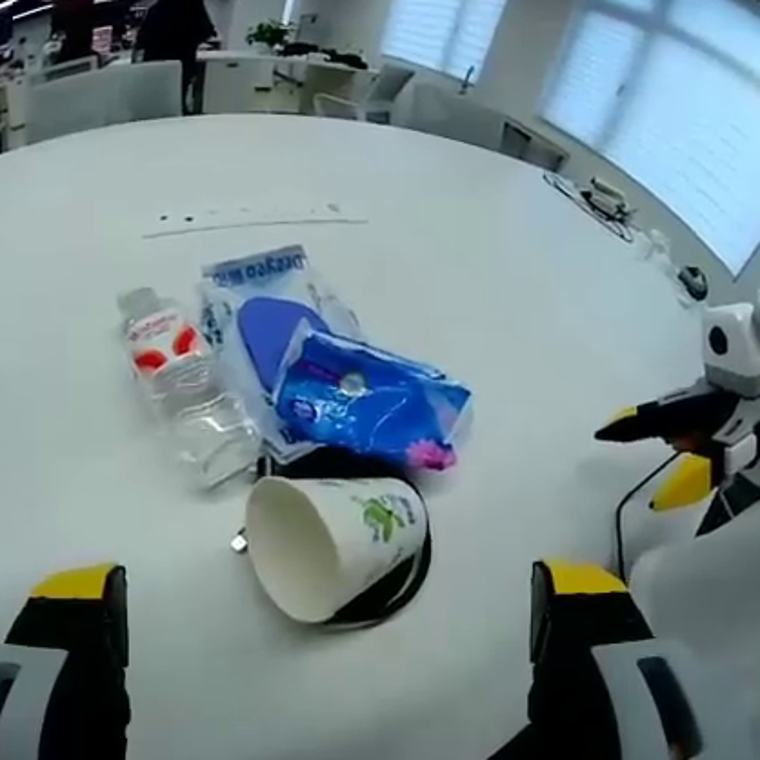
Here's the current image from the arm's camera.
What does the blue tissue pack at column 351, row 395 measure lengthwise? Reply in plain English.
around 0.128 meters

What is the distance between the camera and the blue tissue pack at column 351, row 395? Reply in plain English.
0.265 meters.

